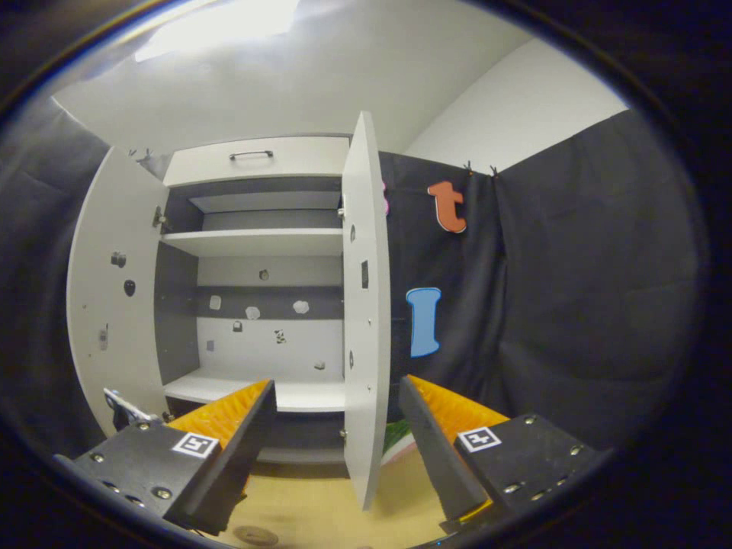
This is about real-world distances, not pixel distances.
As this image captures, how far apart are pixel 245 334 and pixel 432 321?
0.690 metres

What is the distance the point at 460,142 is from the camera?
1.501 meters

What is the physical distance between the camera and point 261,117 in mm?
1587

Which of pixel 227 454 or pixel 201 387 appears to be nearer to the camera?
pixel 227 454

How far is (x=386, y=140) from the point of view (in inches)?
86.41

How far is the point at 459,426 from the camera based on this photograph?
85 mm

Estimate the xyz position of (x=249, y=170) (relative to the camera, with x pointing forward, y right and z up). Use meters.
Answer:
(0.492, -0.271, 0.290)

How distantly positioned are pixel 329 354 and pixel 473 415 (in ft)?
2.237

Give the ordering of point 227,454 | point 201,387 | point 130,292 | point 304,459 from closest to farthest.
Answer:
1. point 227,454
2. point 130,292
3. point 201,387
4. point 304,459

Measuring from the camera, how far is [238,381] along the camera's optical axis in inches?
22.86

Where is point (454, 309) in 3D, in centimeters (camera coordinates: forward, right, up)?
(97.6, 37.8, -16.5)

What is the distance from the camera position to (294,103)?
1.512 m

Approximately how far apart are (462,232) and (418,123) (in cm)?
169.5

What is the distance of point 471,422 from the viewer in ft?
0.283

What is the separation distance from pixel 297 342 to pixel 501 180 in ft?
4.327

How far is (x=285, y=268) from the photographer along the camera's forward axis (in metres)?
0.722

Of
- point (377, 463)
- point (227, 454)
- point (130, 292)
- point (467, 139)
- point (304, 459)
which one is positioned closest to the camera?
point (227, 454)

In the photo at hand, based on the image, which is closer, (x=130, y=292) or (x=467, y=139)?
(x=130, y=292)

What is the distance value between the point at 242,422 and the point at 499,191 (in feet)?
4.664

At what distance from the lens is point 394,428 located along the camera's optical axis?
63.5 cm

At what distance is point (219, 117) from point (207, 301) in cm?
199.1

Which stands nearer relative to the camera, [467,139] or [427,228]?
[427,228]

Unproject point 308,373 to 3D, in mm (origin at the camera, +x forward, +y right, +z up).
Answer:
(698, -174, -355)
